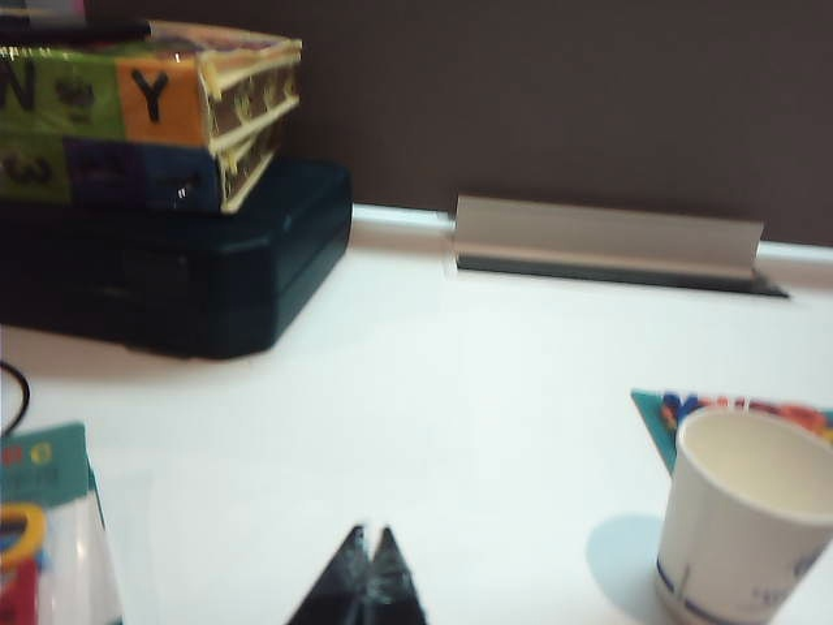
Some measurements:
From the viewpoint of this photo, the paper cup at <747, 527> is 0.24 m away.
From the viewpoint of this photo, the dark case at <172, 283> is 0.41 m away.
Horizontally, the dark case at <172, 283> is offset from the gripper to the left.
